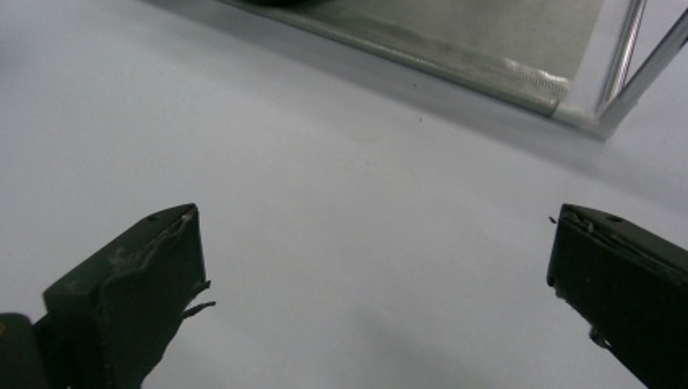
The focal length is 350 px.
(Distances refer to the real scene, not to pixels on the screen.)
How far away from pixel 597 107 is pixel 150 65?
0.319 m

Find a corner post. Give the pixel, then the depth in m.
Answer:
(623, 49), 0.274 m

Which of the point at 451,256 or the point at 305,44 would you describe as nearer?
the point at 451,256

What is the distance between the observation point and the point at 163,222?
0.076 m

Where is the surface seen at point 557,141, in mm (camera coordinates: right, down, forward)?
(133, -33, 218)

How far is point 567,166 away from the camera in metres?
0.206

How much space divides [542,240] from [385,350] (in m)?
0.098

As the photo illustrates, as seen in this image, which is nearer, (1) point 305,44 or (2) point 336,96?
(2) point 336,96

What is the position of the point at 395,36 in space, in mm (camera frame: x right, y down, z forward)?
(41, -126, 280)

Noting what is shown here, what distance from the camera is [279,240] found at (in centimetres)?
17.7

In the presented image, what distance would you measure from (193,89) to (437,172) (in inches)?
6.90

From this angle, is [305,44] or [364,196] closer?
[364,196]

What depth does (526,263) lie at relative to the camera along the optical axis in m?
0.170

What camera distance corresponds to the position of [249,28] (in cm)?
29.5

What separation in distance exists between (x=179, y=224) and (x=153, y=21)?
0.985ft

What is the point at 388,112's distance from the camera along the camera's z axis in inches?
9.18

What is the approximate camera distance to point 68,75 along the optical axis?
25.7 cm

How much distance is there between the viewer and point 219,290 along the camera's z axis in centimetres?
16.1
